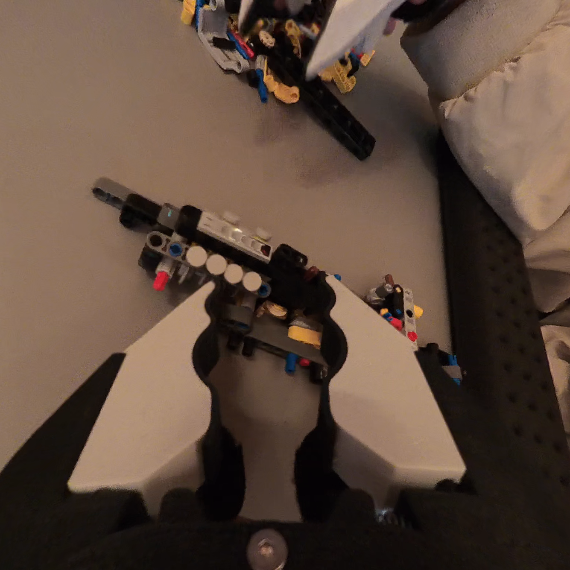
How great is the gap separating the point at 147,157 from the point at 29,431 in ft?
0.468

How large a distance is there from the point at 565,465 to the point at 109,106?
1.174 feet

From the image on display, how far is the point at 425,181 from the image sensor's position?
33.9cm

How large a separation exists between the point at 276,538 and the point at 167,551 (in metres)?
0.016

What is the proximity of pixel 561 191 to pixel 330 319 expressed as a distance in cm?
32.3

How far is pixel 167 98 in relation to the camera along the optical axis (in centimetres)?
21.5

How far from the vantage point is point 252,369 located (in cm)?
16.7

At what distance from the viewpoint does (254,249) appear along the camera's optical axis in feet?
0.504

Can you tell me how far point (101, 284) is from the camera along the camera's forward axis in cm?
14.9

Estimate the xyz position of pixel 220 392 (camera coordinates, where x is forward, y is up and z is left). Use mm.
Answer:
(155, -50, 30)

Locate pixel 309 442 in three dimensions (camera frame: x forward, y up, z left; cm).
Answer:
(16.4, -7.8, -1.2)

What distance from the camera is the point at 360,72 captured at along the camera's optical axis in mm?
362

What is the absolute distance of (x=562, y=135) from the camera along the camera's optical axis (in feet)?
1.010

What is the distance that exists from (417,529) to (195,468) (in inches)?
1.65

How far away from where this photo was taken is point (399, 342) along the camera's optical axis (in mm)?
97

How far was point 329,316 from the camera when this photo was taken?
0.356 feet

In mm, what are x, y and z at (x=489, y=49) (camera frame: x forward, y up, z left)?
(292, 182, -159)
